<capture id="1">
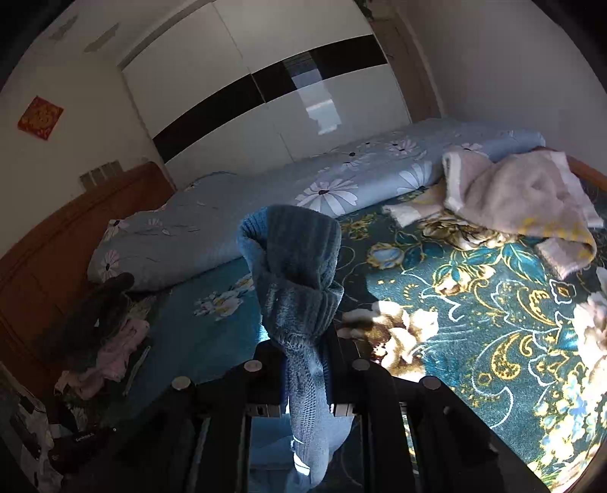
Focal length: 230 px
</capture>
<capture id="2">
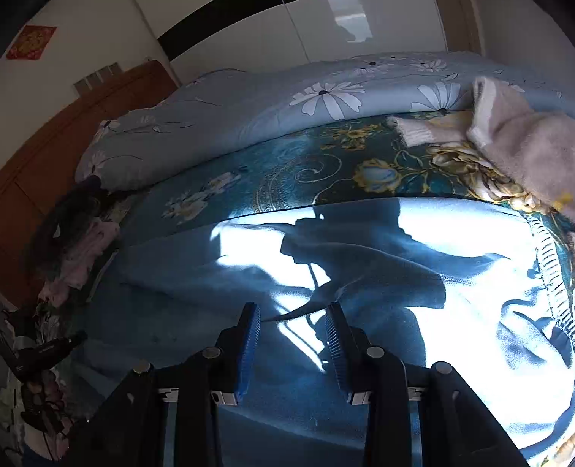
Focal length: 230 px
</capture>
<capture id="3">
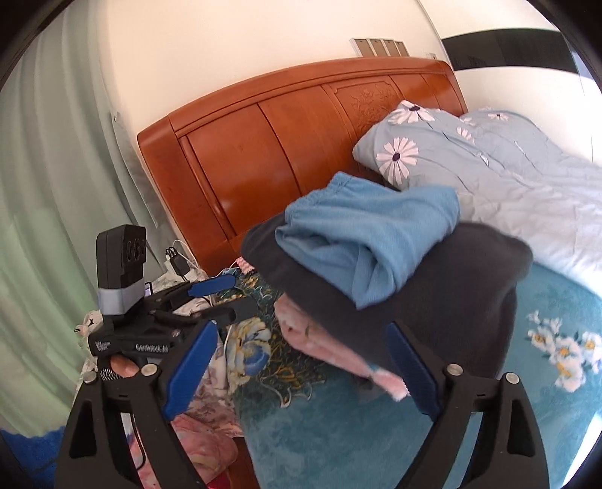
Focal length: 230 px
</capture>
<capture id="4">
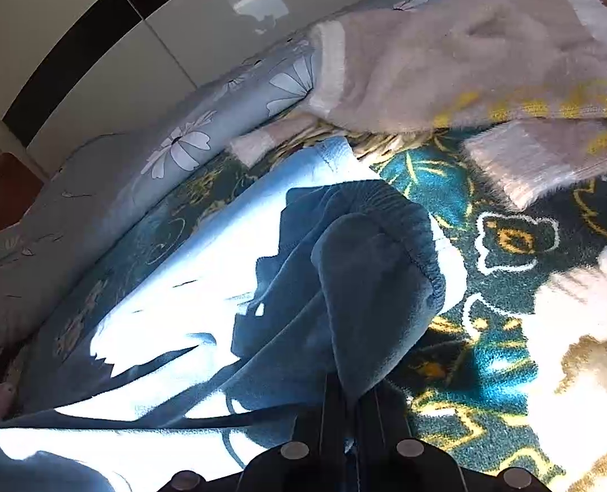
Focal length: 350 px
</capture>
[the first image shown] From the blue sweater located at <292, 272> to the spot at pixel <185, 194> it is 1.456 m.
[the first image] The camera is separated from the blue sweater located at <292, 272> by 0.101 m.
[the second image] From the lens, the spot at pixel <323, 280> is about 0.220 m away.
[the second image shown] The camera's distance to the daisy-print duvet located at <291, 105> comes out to 0.486 m.
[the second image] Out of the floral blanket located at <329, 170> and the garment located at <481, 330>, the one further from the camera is the floral blanket.
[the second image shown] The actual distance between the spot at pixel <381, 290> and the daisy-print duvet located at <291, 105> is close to 0.464 m.
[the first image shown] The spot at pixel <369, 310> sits 0.323 m from the camera.
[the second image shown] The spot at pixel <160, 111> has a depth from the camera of 0.901 m.
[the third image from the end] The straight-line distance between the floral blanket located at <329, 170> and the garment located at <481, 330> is 0.297 m.
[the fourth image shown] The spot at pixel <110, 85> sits 1.505 m from the camera.
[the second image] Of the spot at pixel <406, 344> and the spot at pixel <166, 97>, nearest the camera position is the spot at pixel <406, 344>.
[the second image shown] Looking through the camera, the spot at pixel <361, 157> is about 0.343 m away.
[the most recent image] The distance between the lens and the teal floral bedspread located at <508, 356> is 0.126 m.
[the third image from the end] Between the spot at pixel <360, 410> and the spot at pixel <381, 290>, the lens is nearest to the spot at pixel <360, 410>.
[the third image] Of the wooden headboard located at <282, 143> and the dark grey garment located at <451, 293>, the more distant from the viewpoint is the wooden headboard.
